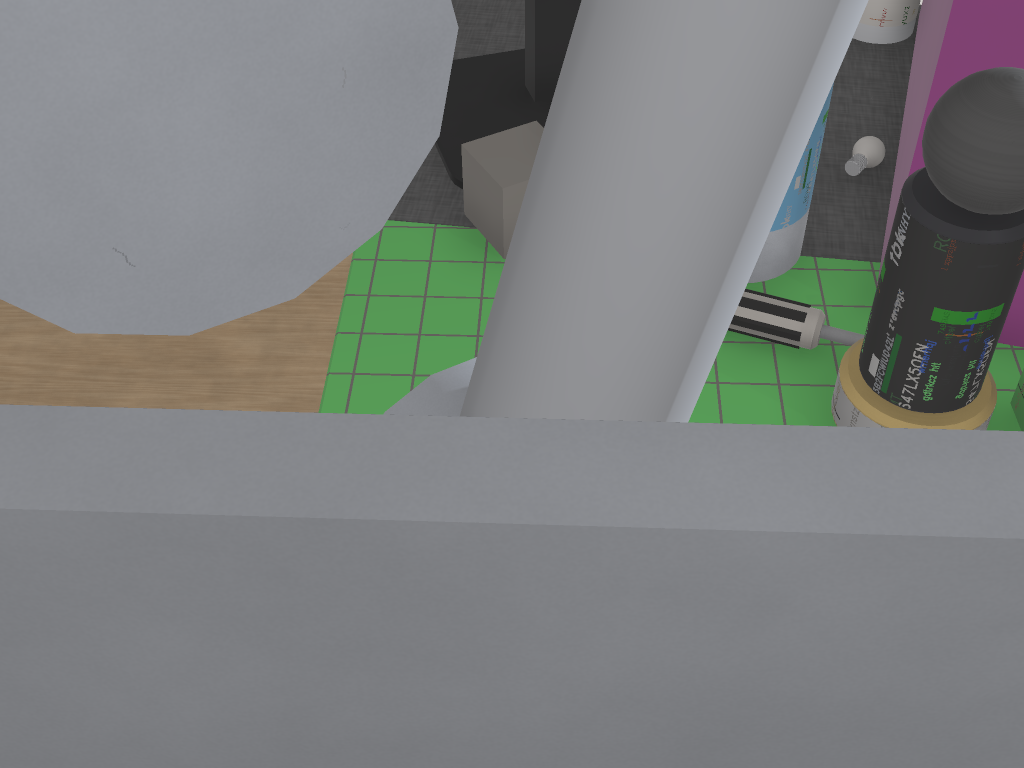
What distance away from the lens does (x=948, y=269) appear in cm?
60.0

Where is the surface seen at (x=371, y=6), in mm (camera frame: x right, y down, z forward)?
(-25, -68, 227)

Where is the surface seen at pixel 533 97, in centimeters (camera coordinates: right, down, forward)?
(1.6, -21.5, 93.9)

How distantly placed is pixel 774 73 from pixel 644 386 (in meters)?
0.109

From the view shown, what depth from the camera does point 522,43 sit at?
1020 millimetres

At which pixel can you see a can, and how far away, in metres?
[940, 300], 0.614 metres

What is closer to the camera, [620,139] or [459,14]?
[620,139]

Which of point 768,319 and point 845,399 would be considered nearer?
point 845,399

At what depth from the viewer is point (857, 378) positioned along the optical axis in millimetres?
690

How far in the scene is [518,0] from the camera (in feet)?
3.517

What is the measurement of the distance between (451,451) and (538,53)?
773mm

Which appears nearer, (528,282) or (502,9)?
(528,282)

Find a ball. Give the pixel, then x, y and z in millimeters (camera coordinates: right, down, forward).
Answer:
(979, 142), at (206, -106, 551)

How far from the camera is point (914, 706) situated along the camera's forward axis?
19.8 centimetres

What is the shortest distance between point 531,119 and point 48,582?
0.774 metres

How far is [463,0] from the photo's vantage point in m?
1.073

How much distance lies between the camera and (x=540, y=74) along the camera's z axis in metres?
0.923

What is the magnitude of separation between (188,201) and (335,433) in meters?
0.073

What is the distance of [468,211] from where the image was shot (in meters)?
0.848
